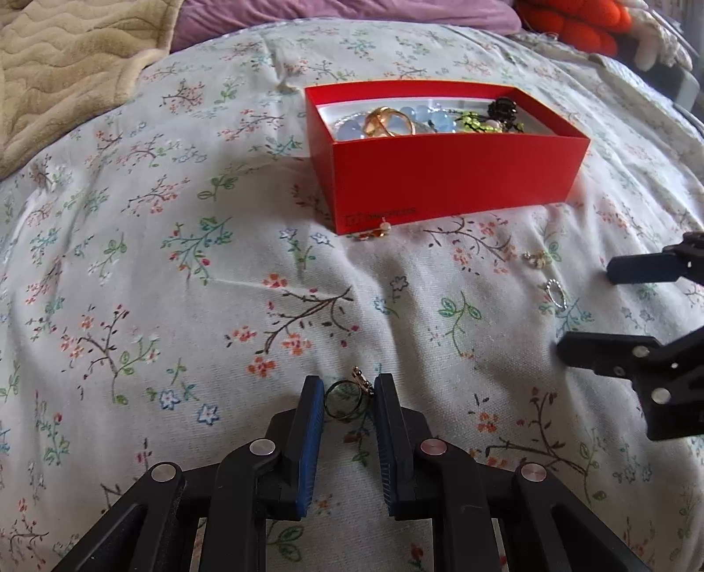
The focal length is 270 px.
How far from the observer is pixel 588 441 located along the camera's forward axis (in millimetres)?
104

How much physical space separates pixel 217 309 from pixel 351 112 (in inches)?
6.03

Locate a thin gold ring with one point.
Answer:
(346, 398)

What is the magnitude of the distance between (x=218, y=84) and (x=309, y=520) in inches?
16.12

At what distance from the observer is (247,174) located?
201 mm

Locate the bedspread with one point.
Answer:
[175, 308]

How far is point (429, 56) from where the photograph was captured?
0.345 m

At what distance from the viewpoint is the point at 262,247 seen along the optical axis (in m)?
0.165

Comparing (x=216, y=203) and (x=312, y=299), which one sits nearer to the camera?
(x=312, y=299)

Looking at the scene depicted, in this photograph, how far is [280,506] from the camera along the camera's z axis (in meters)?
0.063

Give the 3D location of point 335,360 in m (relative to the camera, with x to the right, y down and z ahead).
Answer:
(-0.007, 0.027, 0.134)

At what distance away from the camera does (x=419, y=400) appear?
12.6 centimetres

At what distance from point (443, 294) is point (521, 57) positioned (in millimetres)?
492

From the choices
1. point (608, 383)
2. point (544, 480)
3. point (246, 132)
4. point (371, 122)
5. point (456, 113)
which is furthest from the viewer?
point (246, 132)

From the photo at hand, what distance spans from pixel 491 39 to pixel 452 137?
19.24 inches

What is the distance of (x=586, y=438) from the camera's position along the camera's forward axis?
0.346 feet

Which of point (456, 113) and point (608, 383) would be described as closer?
point (608, 383)

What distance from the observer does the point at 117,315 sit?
14.5cm

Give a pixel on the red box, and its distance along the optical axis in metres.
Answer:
(440, 175), 0.161 metres

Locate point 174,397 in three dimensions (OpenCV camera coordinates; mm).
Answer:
(-77, 44, 120)
